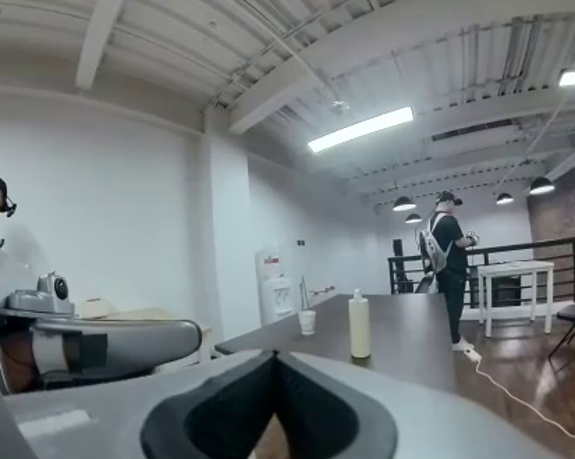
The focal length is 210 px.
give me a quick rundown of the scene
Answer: It's an indoor space with white walls, an exposed white ceiling with beams, and a long bright light fixture. A long dark table stands in the middle, with a water dispenser by the wall behind it. A person in dark clothes and a cap, wearing a light backpack, stands on the right near a white table and a dark railing.
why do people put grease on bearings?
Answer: Grease cuts friction and wear between the moving parts and helps keep out dirt and moisture.
Tell me how far into the scene the point near (359,326) sits, measured from the camera.
Answer: 1.8 feet.
which is nearer, the point at (340,111) or the point at (256,166)
Answer: The point at (340,111).
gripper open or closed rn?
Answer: Looks open.
Along the camera's optical axis, how much farther is the point at (357,111) than the point at (226,252)?
Answer: 1.9 feet.
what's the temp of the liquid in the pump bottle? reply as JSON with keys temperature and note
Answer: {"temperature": null, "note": "can't tell from a photo"}
From the camera, how far is the point at (120,92)?
Answer: 4.8 feet.
